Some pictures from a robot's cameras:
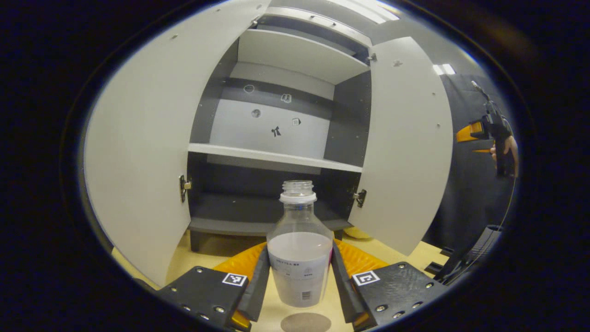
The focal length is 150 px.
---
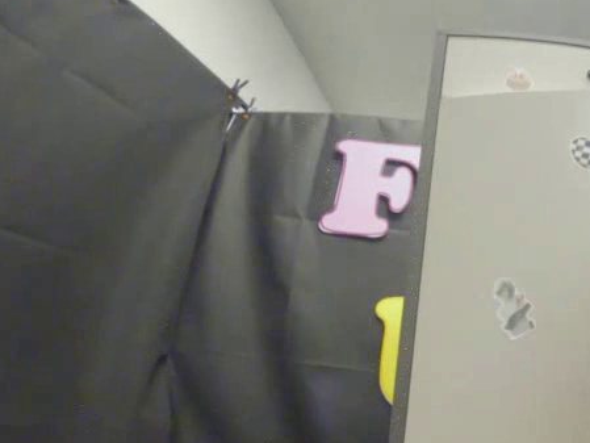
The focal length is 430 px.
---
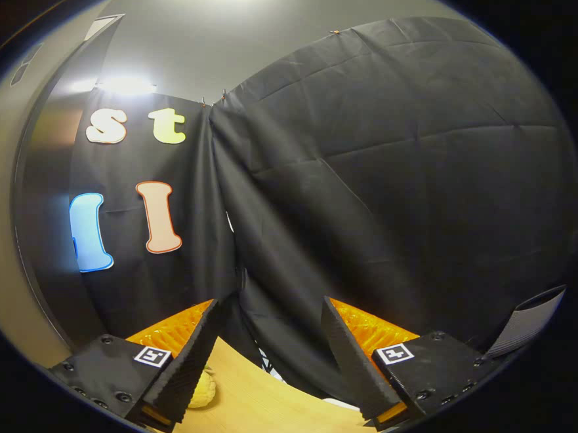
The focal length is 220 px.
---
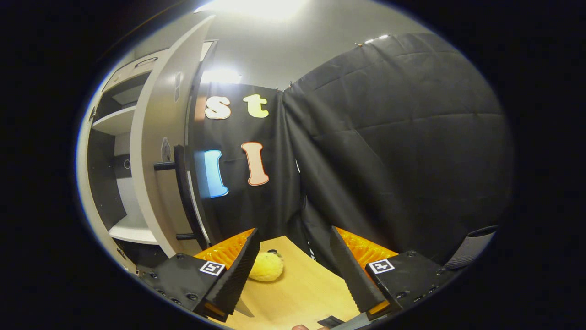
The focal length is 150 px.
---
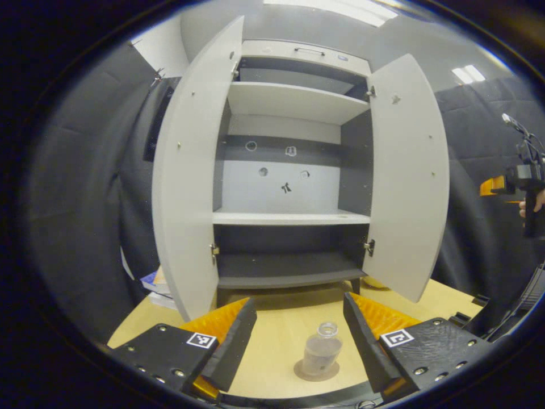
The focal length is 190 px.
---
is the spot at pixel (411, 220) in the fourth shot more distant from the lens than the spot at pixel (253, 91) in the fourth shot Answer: no
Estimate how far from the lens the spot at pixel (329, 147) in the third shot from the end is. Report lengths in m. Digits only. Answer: 0.58
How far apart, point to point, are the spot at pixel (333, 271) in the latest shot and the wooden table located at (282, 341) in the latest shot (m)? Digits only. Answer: 0.30
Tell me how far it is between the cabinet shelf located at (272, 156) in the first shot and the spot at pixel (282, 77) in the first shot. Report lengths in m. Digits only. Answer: 0.49
